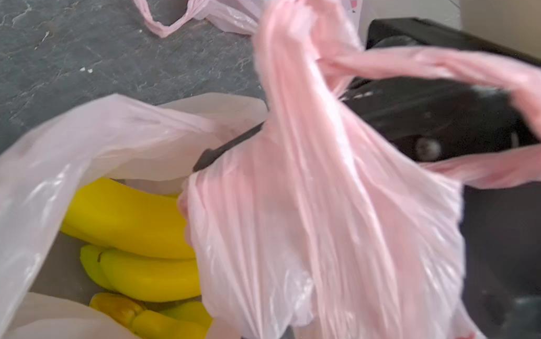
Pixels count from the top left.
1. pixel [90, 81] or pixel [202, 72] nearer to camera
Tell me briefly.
Pixel [90, 81], it seems.
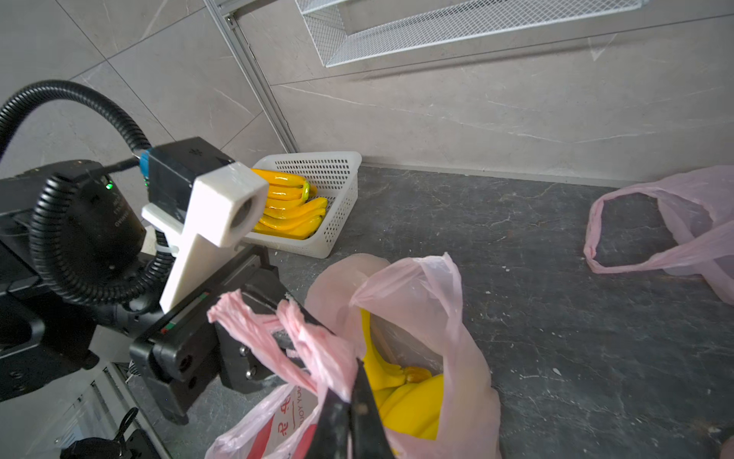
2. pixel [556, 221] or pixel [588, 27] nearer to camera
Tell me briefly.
Pixel [588, 27], it seems.
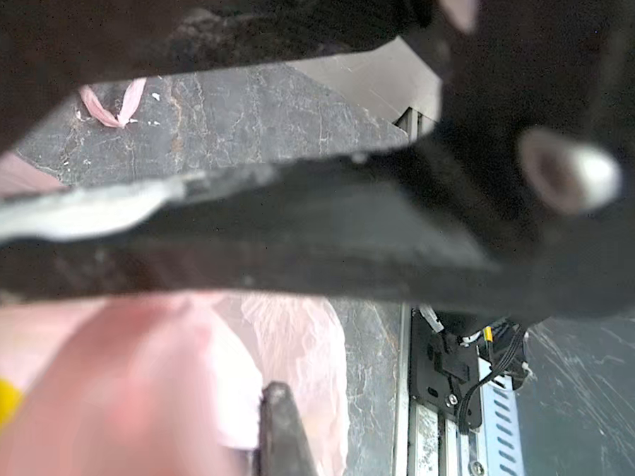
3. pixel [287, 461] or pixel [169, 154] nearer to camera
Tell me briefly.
Pixel [287, 461], it seems.
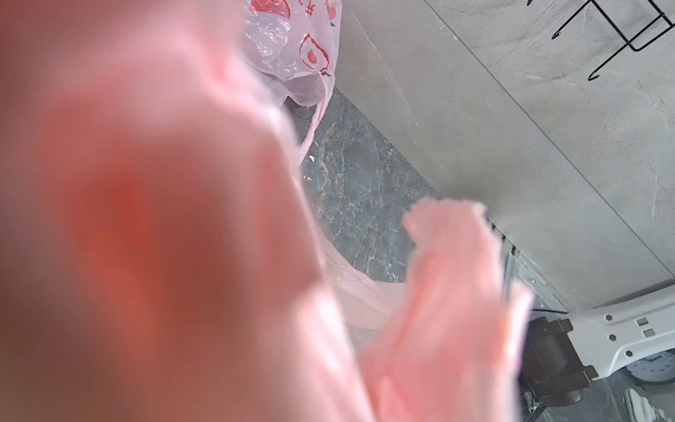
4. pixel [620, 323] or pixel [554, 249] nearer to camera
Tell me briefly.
Pixel [620, 323], it seems.
